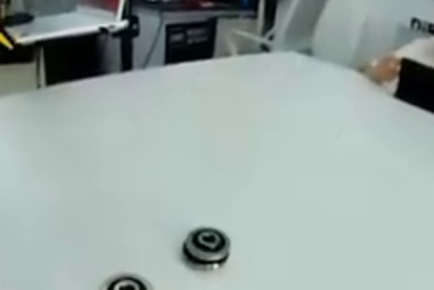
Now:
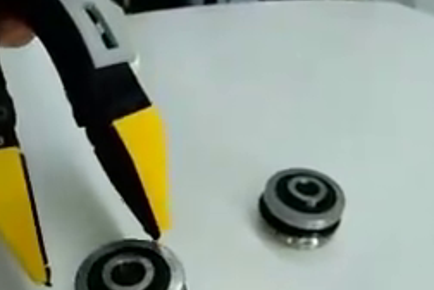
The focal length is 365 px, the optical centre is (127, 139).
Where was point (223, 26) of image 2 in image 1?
[140, 95]
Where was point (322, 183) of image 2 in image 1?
[218, 235]
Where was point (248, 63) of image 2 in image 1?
[166, 138]
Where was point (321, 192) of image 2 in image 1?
[216, 240]
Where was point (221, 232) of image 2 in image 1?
[163, 265]
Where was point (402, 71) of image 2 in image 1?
[285, 134]
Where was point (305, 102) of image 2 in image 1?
[208, 172]
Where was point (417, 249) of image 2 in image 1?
[278, 267]
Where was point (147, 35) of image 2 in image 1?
[83, 108]
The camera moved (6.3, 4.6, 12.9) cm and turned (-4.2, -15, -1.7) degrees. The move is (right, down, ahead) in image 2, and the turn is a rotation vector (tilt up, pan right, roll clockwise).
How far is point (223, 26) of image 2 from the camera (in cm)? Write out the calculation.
Same point in image 1: (140, 95)
Lens distortion: too large to triangulate
Depth by eye ≈ 52.1 cm
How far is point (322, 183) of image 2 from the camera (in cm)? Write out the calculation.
Same point in image 1: (218, 235)
Lens distortion: too large to triangulate
Depth by eye ≈ 16.2 cm
